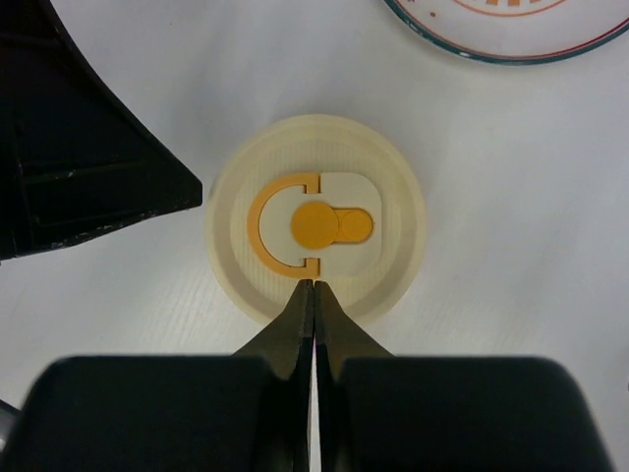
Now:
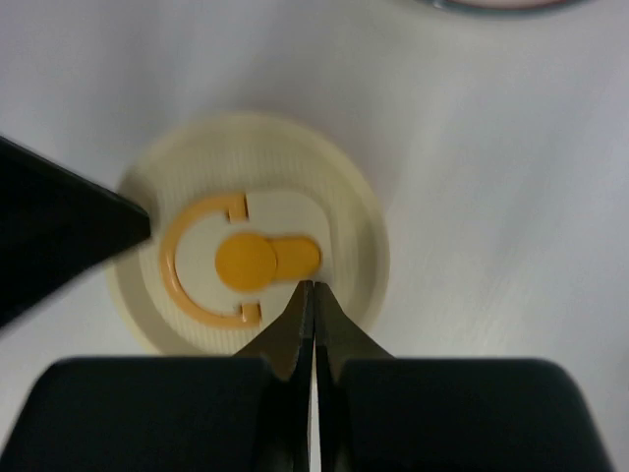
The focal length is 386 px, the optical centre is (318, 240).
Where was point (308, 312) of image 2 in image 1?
on the gripper
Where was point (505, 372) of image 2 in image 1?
on the gripper
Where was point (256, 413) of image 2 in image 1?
on the gripper
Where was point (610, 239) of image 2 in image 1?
[604, 248]
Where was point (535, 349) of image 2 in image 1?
[541, 344]
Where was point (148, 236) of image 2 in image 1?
moved
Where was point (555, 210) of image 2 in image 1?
[556, 221]
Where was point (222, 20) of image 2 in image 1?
[292, 62]
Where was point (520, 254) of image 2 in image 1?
[526, 257]
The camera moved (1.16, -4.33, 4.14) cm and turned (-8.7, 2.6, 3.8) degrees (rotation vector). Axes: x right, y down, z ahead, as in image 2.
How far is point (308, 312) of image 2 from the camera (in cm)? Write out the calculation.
Match in image 1: it moves with the camera, so can't triangulate
Depth by eye ~ 10.9 cm
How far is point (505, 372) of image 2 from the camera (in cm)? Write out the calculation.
Match in image 1: it moves with the camera, so can't triangulate
Depth by eye ~ 3.3 cm
